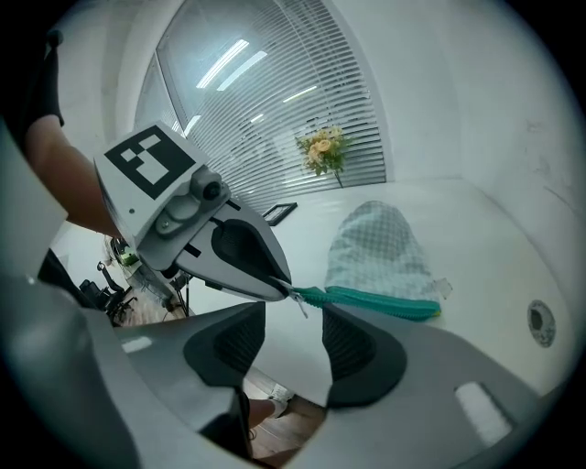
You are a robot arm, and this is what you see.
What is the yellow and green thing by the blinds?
It is a bunch of flowers with green leaves.
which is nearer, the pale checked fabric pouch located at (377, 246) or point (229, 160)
The pale checked fabric pouch located at (377, 246).
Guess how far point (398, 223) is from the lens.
Approximately 194mm.
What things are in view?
There are two grippers, a checked pouch with a green zip, a white table, flowers, window blinds and a person's arm.
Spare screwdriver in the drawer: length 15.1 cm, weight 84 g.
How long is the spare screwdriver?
15.1 cm
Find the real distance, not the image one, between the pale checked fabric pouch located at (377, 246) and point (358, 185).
Approximately 434mm.
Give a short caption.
Grippers at a zippered pouch on a white table
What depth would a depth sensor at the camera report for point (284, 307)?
Approximately 197mm.
